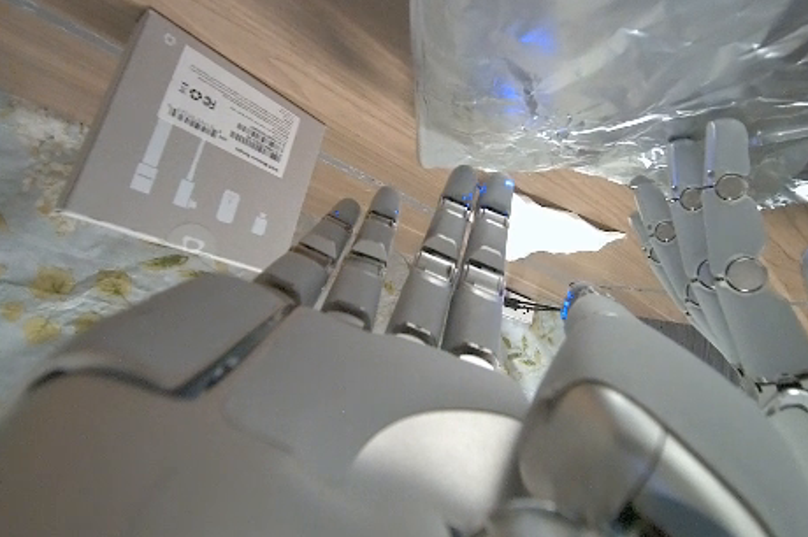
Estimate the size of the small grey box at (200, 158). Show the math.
Actual size: about 9.9 cm
Opposite edges: (168, 243), (236, 66)
Size in the image = sqrt((236 - 168)^2 + (243 - 66)^2) = 190 px
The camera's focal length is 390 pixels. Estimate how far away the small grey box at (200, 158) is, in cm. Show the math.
Depth = focal length * actual size / size in the image = 390 * 9.9 / 190 = 20.3 cm
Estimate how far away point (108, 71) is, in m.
0.282
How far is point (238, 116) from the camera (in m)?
0.226
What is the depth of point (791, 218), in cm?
22.4
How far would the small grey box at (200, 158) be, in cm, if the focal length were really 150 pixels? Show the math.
Depth = focal length * actual size / size in the image = 150 * 9.9 / 190 = 7.8 cm
